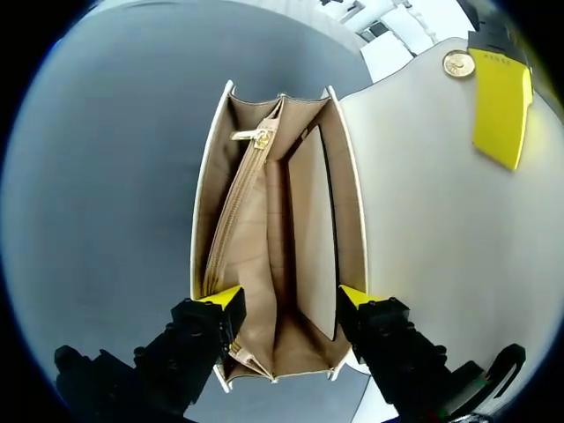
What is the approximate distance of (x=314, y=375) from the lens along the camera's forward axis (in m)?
0.230

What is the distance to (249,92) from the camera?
204 mm

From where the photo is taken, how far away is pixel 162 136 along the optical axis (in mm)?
149

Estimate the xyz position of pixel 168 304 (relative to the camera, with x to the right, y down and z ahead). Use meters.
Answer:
(-0.125, 0.087, 0.144)

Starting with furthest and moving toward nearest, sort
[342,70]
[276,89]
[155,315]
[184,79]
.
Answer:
[342,70]
[276,89]
[184,79]
[155,315]

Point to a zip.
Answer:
[236, 207]

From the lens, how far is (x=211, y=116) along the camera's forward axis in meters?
0.179

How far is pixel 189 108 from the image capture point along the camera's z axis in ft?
0.539

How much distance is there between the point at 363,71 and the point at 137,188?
1.886 feet

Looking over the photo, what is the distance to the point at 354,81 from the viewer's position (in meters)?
0.338

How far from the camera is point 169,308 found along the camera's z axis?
0.144 meters

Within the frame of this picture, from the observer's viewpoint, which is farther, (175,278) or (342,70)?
(342,70)

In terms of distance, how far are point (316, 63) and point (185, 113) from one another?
283 mm

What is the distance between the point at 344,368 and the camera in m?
0.269

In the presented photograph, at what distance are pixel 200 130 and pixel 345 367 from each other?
1.493 ft

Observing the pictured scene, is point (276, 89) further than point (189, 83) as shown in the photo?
Yes

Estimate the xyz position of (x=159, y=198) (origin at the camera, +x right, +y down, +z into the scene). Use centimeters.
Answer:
(-13.0, -1.9, 14.9)

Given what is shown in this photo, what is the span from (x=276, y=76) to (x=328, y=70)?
0.492 ft
